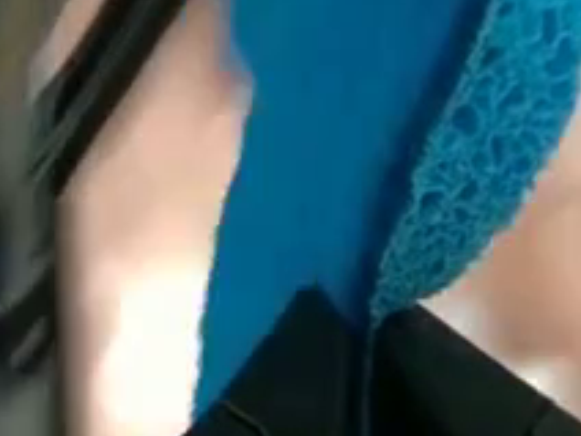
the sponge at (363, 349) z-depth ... 4 inches
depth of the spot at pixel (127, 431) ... 20 inches
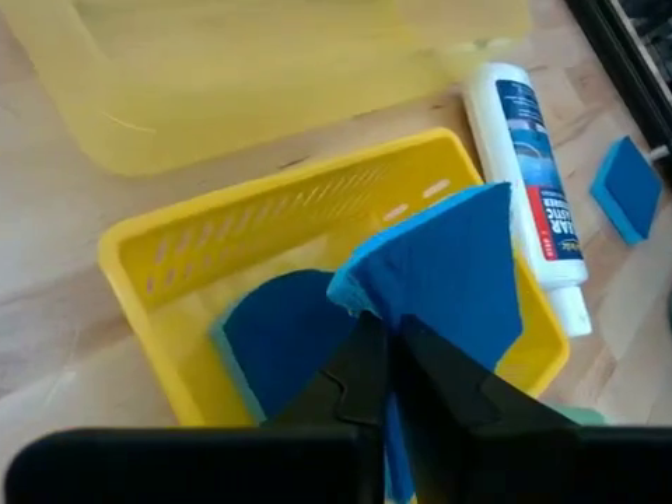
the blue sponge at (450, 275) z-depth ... 5 inches
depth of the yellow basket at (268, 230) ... 7 inches
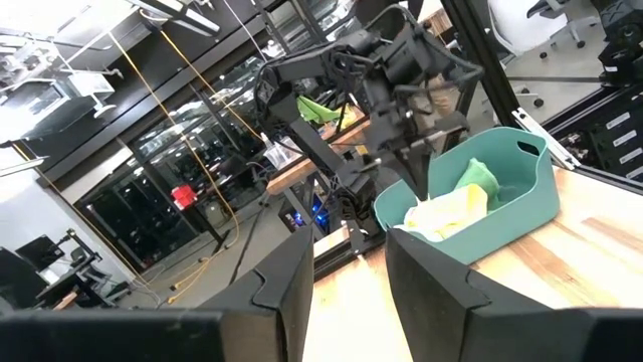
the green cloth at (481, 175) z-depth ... 23 inches
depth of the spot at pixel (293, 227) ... 106 inches
